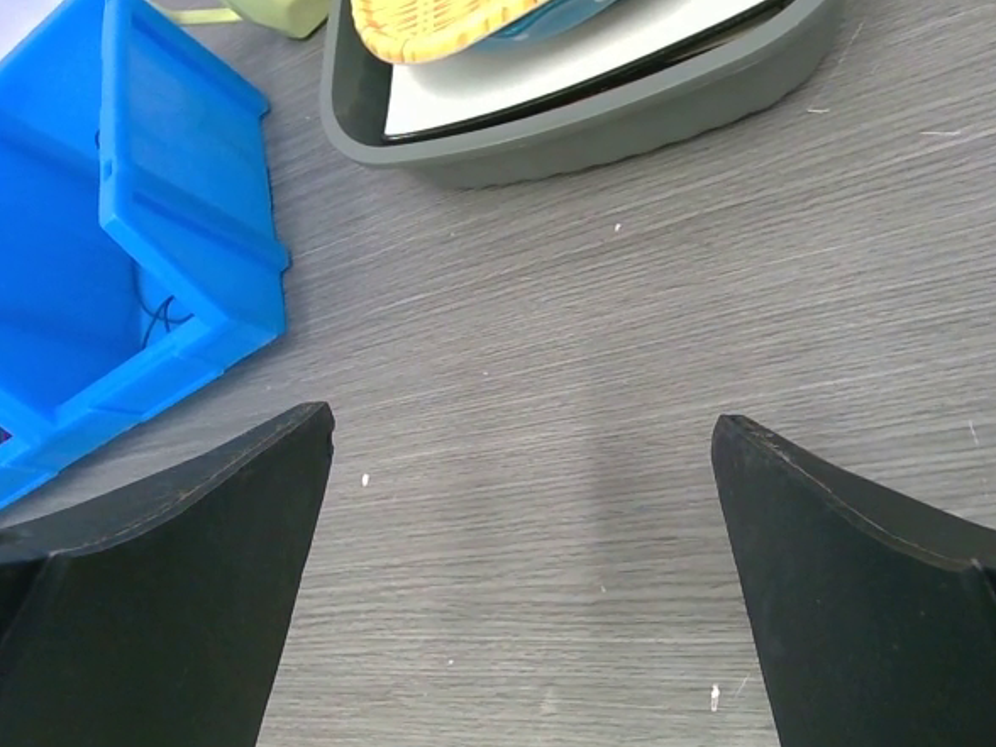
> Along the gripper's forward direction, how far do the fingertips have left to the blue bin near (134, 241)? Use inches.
Roughly 5.9 inches.
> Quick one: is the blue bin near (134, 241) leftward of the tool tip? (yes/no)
Yes
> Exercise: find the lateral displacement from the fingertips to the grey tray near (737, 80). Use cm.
Something like 8.0 centimetres right.
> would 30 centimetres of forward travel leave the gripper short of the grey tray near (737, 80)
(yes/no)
No
